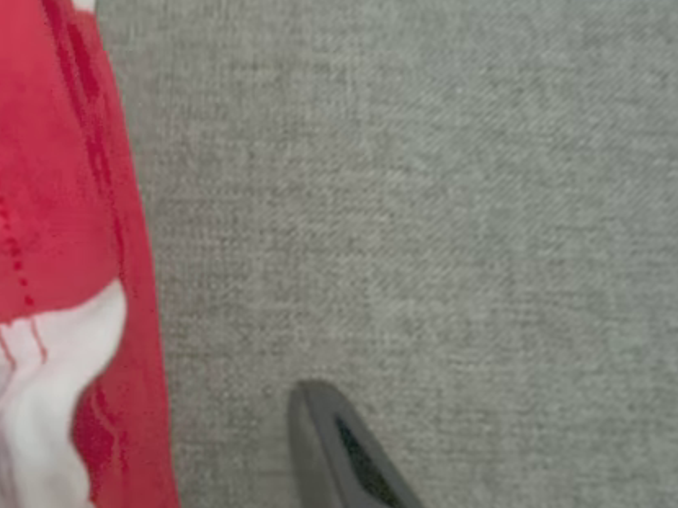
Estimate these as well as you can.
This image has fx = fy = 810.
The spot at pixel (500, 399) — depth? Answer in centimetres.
11.5 centimetres, roughly.
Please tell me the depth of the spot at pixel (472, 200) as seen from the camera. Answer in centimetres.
Estimated at 12.9 centimetres.
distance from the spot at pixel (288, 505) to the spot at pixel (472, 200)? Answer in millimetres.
roughly 55 millimetres
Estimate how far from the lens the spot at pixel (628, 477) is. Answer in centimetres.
Approximately 11.4 centimetres.
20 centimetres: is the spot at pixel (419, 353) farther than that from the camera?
no
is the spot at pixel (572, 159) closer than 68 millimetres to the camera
no
